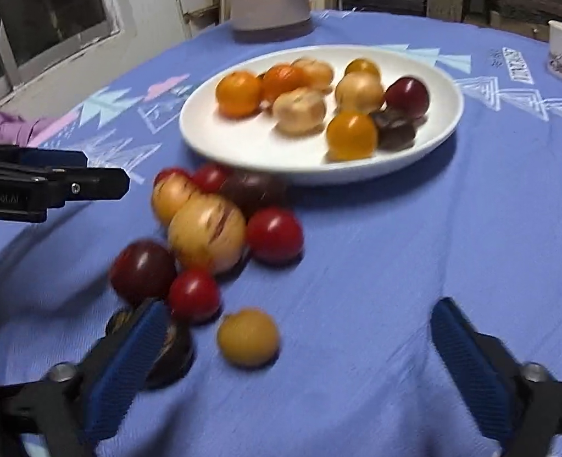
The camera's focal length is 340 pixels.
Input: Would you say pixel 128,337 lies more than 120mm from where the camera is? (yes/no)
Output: no
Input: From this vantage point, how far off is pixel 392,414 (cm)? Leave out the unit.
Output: 12.7
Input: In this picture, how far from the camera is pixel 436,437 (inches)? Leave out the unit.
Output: 4.5
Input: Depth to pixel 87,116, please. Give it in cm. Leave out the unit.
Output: 42.6
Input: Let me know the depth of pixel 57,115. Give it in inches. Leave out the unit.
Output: 43.2
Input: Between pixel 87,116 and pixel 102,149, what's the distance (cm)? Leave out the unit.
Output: 14.1
